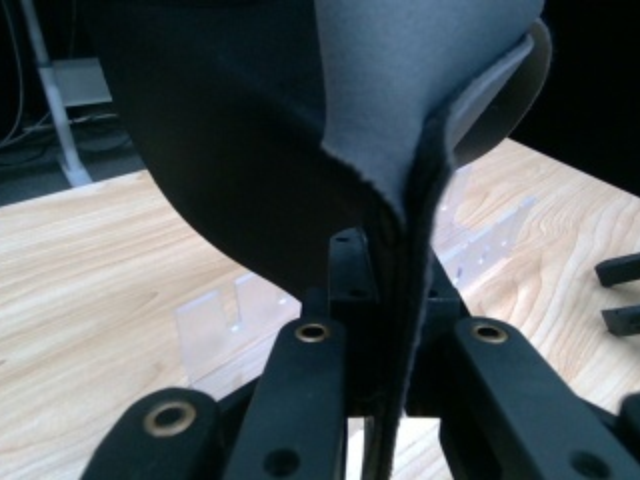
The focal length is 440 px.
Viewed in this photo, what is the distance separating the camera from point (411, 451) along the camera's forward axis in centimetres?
31.6

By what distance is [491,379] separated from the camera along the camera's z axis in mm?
62

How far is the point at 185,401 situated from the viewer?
0.062 metres

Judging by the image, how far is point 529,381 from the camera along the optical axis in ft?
0.203

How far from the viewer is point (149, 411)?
2.35 inches

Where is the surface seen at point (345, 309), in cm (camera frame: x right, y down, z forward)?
(0.5, 1.3, 8.3)

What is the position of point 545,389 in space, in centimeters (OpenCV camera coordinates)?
(3.2, 2.1, 6.0)

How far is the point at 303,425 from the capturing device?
5.5 cm

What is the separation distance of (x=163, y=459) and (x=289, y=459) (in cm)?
1.5

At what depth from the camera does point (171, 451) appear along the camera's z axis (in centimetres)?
5.3

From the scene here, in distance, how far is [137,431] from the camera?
5.6cm

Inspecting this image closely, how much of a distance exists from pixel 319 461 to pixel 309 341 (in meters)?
0.025

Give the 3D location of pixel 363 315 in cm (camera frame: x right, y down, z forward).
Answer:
(0.8, 1.4, 8.3)

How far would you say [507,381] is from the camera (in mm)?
62

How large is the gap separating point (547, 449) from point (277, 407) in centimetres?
3.4
